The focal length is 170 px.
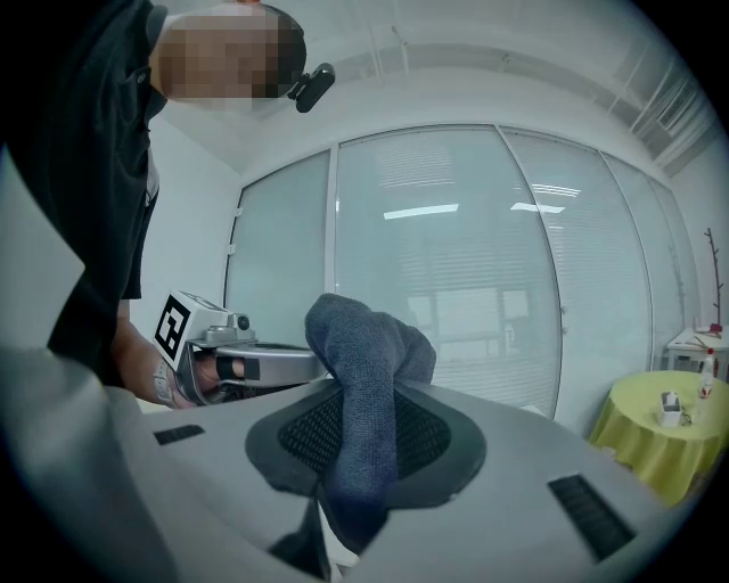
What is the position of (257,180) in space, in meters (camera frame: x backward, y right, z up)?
(-1.167, -0.898, 0.938)

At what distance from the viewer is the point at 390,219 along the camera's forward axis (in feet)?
2.648

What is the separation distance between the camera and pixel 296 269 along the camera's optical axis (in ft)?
3.029

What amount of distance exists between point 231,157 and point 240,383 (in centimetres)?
199.0

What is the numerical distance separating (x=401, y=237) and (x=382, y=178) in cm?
38.4

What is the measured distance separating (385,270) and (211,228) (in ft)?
4.403

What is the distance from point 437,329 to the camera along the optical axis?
68.8 cm

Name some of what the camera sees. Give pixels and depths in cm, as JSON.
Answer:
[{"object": "cloth", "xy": [367, 342], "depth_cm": 9.4}]

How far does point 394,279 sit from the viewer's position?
0.767 meters

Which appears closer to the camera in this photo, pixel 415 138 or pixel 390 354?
pixel 390 354

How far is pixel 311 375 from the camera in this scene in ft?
0.419

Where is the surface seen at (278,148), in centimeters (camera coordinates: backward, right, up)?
(-114.3, -74.4, 123.8)

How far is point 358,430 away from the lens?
0.070m

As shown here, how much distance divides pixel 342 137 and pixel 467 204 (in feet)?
3.131

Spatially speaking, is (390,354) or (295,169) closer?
(390,354)

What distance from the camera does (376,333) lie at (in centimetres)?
9.8

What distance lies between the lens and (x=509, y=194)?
0.639 m

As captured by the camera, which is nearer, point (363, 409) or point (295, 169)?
point (363, 409)
